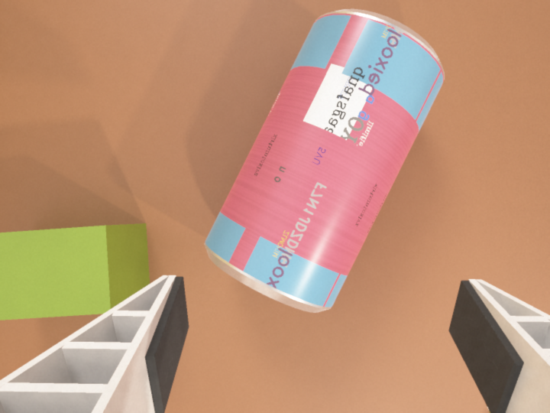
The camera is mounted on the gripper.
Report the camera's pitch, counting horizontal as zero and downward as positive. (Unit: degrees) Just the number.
87
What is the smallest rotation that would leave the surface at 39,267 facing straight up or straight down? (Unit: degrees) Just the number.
0
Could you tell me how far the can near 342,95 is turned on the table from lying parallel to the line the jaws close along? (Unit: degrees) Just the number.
64
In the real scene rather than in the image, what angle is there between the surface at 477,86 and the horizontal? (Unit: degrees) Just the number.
0
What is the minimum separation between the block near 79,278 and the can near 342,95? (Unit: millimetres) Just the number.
40
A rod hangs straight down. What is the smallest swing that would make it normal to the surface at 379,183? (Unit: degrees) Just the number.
48
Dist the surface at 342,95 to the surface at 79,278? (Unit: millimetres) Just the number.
136
